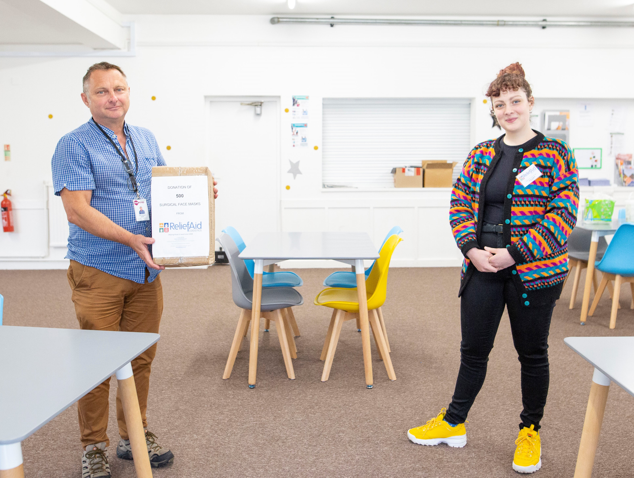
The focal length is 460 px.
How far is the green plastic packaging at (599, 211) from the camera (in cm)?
395.5
